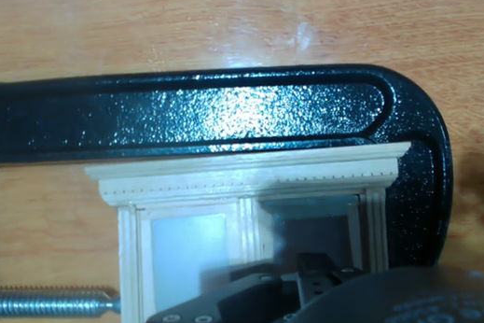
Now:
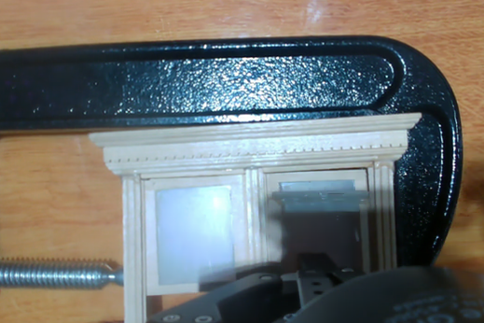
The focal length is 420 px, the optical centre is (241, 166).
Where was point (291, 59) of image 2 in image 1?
[282, 88]
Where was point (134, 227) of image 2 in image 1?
[131, 257]
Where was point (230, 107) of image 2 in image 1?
[224, 136]
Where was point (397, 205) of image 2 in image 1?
[389, 230]
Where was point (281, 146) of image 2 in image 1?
[274, 175]
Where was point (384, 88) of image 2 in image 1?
[375, 115]
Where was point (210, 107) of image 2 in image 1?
[203, 137]
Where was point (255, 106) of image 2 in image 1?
[248, 135]
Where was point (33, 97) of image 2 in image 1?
[28, 129]
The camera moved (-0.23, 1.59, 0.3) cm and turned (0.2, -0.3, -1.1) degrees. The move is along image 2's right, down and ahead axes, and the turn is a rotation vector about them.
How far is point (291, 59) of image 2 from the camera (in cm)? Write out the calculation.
Match in image 1: (282, 88)
Lens distortion: small
Without the rotation = (282, 88) rotated by (-0.2, 0.3, 1.1) degrees = (286, 90)
Shift in y = 90 − 59 = 31 px
Pixels from centre = 90 − 166 = -76 px
Depth = (focal length × move down − pixels from centre × move ahead) ÷ shift = (420 × 1.59 − (-76) × 0.3) ÷ 31 = (667.8 − (-22.8)) ÷ 31 = 690.6 ÷ 31 = 22.3 cm
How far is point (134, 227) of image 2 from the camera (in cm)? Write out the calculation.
Match in image 1: (131, 257)
Lens distortion: small
Without the rotation = (131, 257) rotated by (-0.2, 0.3, 1.1) degrees = (132, 256)
Shift in y = 256 − 227 = 29 px
Pixels from centre = 256 − 166 = 90 px
Depth = (focal length × move down − pixels from centre × move ahead) ÷ shift = (420 × 1.59 − 90 × 0.3) ÷ 29 = (667.8 − 27) ÷ 29 = 640.8 ÷ 29 = 22.1 cm
